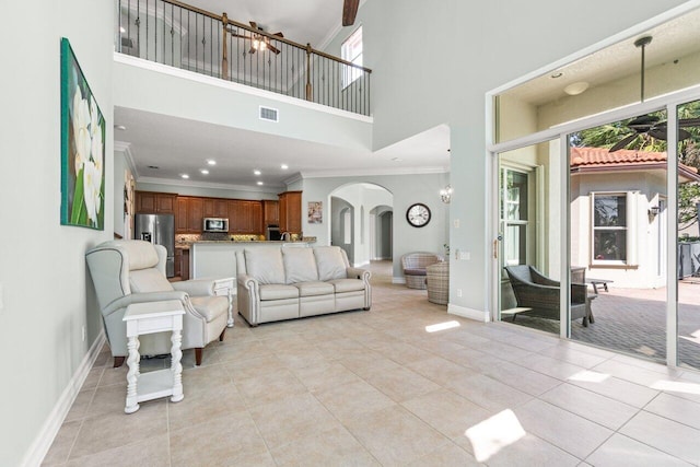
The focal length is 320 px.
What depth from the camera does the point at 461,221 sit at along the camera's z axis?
4582 millimetres

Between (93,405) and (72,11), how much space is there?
284 centimetres

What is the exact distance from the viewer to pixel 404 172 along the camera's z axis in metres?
8.08

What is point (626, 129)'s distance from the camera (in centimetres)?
313

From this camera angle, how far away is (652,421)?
1.99 metres

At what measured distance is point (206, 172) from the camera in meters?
8.22

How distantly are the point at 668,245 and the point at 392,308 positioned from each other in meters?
3.35

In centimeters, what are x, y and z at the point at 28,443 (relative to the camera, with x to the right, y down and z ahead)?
(-156, 102, 155)

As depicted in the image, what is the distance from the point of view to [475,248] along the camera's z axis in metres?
4.39

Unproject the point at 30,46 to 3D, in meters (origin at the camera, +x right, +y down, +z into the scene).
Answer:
(-1.64, -0.96, 1.64)

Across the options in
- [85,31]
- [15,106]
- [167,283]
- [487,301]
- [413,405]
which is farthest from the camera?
[487,301]

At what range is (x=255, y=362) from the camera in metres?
2.98

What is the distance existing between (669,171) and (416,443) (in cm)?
315

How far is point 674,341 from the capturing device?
2760mm

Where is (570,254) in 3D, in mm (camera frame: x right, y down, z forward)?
(2448, 231, 3547)

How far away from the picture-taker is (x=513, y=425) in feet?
6.40

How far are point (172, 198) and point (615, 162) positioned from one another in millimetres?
9667

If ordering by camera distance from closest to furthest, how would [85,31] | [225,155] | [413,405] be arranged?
[413,405], [85,31], [225,155]

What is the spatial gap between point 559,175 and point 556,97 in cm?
87

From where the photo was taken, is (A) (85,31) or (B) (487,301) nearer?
(A) (85,31)

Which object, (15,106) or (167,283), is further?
(167,283)

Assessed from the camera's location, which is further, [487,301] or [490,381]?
[487,301]

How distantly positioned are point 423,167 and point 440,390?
631 cm
